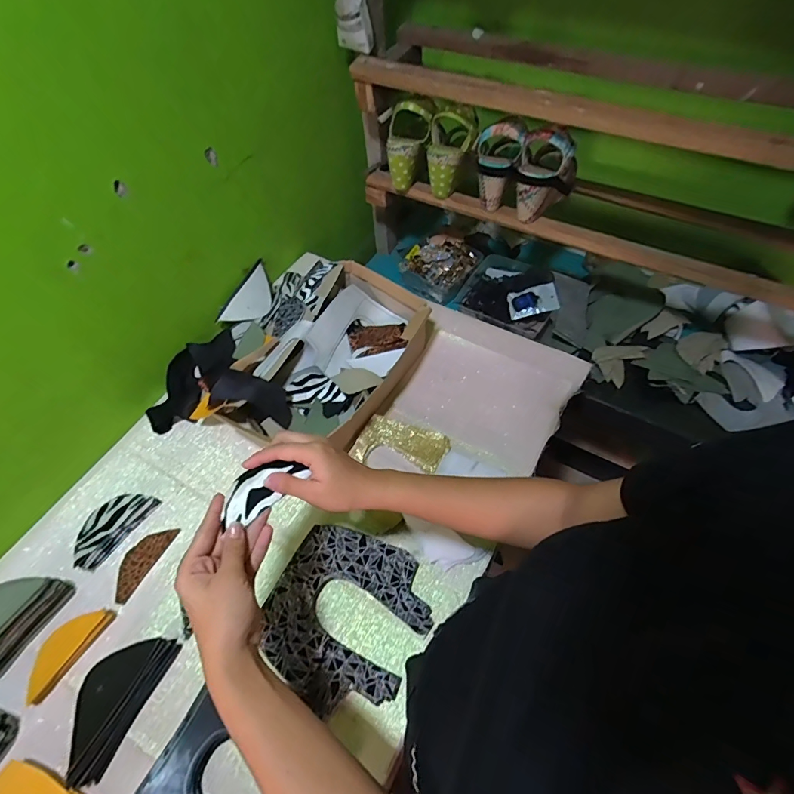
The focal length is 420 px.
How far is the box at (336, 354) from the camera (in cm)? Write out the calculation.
Endpoints: (392, 281), (257, 443)
True size ≈ 34.3 cm
Size in the image = √((392 − 257)² + (443 − 281)²) = 211 px
Distance from the camera = focal length × true size / size in the image = 420 × 34.3 / 211 = 68.3 cm
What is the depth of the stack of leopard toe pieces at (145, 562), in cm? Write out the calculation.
Endpoints: (173, 528), (116, 604)
True size ≈ 13.2 cm
Size in the image = √((173 − 116)² + (604 − 528)²) = 95 px
Distance from the camera = focal length × true size / size in the image = 420 × 13.2 / 95 = 58.4 cm
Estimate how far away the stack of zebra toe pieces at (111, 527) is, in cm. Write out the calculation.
Endpoints: (144, 495), (74, 567)
True size ≈ 14.4 cm
Size in the image = √((144 − 74)² + (567 − 495)²) = 100 px
Distance from the camera = focal length × true size / size in the image = 420 × 14.4 / 100 = 60.5 cm
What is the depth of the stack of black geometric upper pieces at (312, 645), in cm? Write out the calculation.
Endpoints: (402, 549), (316, 715)
True size ≈ 23.5 cm
Size in the image = √((402 − 316)² + (715 − 549)²) = 187 px
Distance from the camera = focal length × true size / size in the image = 420 × 23.5 / 187 = 52.8 cm
